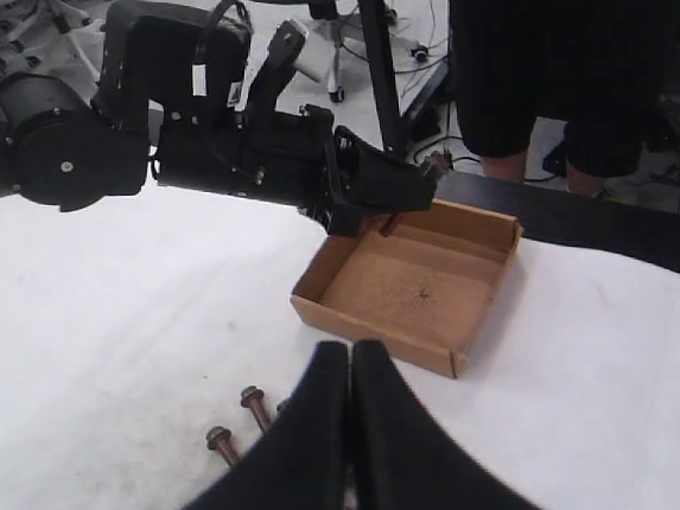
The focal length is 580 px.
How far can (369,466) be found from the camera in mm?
83

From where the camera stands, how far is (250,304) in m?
0.565

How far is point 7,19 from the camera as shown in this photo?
2801 millimetres

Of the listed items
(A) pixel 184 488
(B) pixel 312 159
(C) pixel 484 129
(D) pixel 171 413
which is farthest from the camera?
(C) pixel 484 129

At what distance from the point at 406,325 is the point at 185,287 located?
23.1cm

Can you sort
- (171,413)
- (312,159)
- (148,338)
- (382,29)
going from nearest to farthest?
(312,159) → (171,413) → (148,338) → (382,29)

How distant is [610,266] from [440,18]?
6.545 feet

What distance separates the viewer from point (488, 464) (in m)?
0.426

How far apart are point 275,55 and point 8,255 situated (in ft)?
1.615

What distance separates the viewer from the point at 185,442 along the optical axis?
48.2 centimetres

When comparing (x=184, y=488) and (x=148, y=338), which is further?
(x=148, y=338)

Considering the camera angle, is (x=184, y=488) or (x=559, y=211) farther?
(x=559, y=211)

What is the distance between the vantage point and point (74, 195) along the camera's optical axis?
0.355m

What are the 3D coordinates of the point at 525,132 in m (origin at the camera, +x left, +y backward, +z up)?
(-0.343, -1.067, 0.228)

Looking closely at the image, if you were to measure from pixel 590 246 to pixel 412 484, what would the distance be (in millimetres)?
517

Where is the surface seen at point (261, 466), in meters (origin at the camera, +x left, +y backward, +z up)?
(0.010, -0.075, -0.026)

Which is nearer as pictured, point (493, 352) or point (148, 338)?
point (493, 352)

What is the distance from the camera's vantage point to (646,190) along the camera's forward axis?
1.488 metres

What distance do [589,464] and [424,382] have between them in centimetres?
12.9

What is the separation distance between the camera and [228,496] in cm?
6.8

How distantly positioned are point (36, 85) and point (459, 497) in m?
0.360

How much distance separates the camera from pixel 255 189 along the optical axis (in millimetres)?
378

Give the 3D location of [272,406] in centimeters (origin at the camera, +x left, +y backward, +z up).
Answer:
(5.5, -48.9, -12.4)
